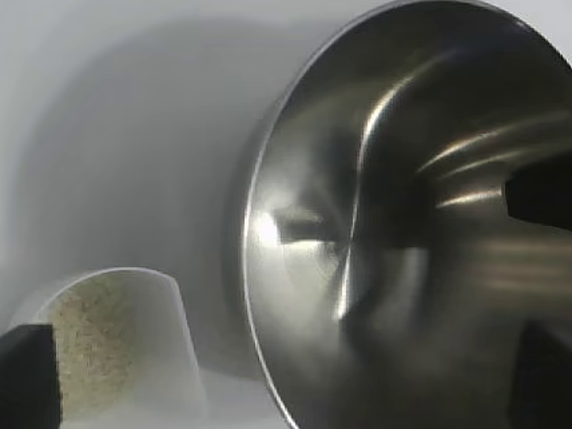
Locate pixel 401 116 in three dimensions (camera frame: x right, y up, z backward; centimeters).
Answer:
(5.9, 5.0, -35.0)

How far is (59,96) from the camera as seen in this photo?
320mm

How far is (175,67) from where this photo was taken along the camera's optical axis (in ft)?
1.134

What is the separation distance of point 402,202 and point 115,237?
15.0 cm

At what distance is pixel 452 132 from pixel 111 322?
7.45 inches

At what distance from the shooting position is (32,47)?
12.45 inches

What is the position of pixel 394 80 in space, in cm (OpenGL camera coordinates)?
(5.3, 6.5, -33.7)

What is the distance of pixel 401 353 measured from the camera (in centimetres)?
35.7

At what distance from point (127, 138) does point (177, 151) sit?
0.99 inches

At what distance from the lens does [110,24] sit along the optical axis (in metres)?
0.334

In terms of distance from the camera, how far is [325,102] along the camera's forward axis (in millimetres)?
341

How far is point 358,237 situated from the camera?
1.214ft

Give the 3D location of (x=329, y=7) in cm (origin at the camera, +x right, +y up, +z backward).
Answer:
(2.5, 11.7, -39.1)

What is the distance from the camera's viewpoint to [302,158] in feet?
1.158

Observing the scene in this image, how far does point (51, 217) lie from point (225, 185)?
8.6cm

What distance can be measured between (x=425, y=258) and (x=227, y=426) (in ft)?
0.441

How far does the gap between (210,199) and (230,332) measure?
0.068 metres

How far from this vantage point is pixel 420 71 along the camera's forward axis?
0.331 meters
